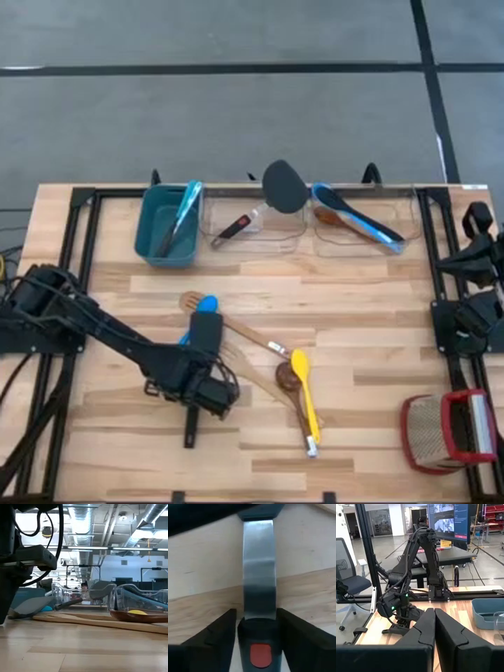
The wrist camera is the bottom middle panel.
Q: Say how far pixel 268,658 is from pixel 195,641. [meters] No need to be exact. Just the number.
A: 0.04
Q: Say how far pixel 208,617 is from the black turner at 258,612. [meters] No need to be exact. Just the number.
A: 0.04
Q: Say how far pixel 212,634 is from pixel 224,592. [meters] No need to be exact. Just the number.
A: 0.03
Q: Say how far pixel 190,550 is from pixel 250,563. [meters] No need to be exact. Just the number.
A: 0.04
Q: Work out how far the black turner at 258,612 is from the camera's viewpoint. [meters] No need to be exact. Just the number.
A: 0.08
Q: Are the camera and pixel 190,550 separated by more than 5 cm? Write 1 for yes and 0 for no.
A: 1
